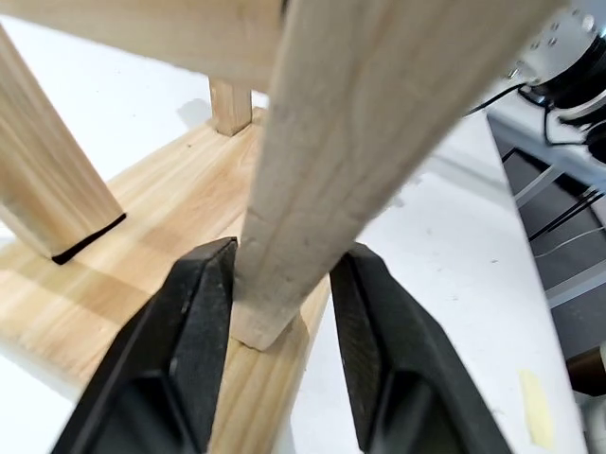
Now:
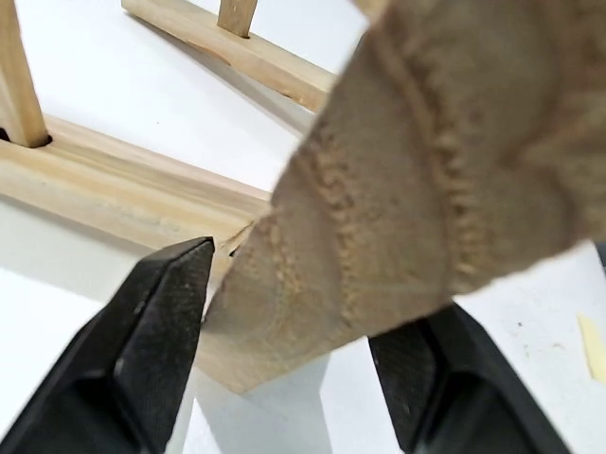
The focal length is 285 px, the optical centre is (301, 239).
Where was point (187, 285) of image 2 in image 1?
on the gripper
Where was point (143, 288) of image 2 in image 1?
on the gripper
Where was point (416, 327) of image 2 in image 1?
on the gripper
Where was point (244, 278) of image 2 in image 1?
moved
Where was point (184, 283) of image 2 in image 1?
on the gripper
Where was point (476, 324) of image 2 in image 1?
on the gripper
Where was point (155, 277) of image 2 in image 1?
on the gripper
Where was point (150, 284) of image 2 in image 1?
on the gripper
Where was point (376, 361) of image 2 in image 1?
on the gripper
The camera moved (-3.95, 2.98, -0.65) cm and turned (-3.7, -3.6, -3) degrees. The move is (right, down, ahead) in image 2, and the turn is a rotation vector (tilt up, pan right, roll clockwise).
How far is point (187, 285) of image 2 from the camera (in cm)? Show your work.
Match in image 1: it moves with the camera, so can't triangulate
Depth by eye ≈ 7.5 cm
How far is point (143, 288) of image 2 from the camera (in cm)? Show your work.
Match in image 1: it moves with the camera, so can't triangulate
Depth by eye ≈ 6.1 cm
